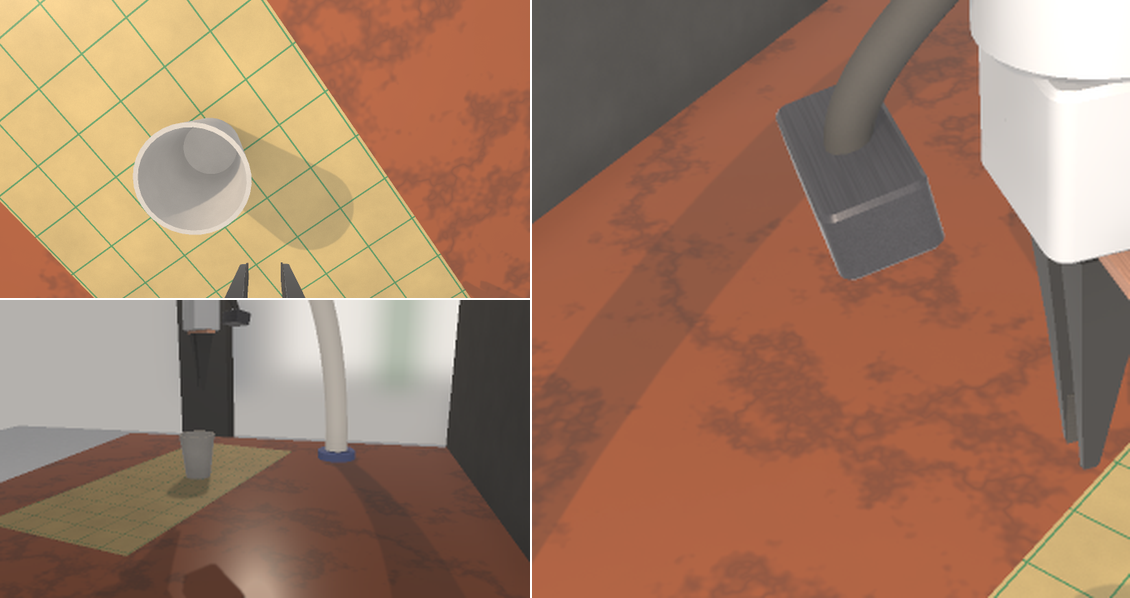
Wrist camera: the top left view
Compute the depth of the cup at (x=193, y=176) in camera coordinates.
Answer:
roughly 298 mm
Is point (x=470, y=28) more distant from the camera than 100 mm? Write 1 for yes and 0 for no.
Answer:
1
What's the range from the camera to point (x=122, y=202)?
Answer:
roughly 321 mm
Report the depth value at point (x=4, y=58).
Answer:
roughly 291 mm
